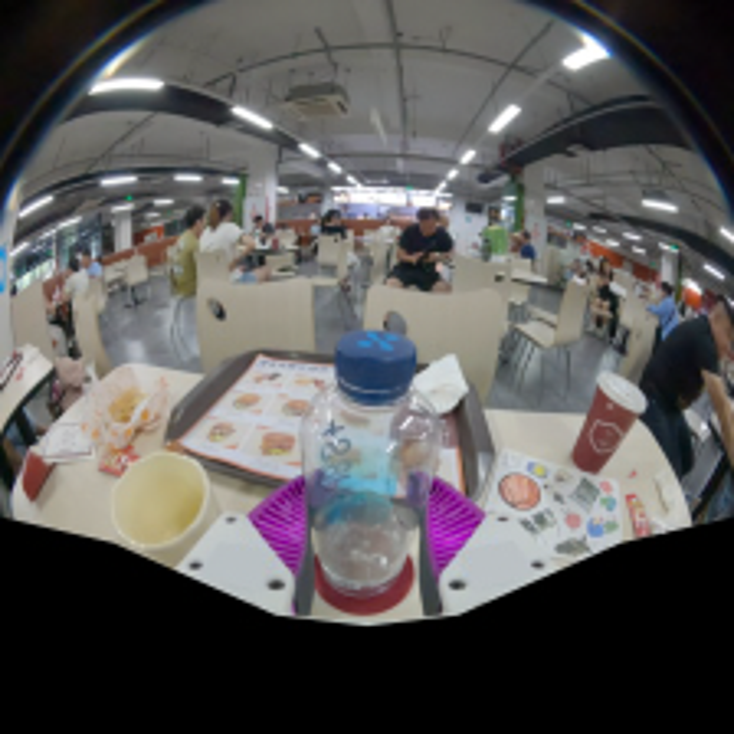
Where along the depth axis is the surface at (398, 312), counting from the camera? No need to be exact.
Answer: 0.62 m
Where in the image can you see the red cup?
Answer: (607, 421)
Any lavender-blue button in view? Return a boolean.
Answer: false
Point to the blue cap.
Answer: (378, 365)
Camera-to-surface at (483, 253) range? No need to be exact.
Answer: 2.02 m
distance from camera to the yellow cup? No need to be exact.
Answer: 0.18 m
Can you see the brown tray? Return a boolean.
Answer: true
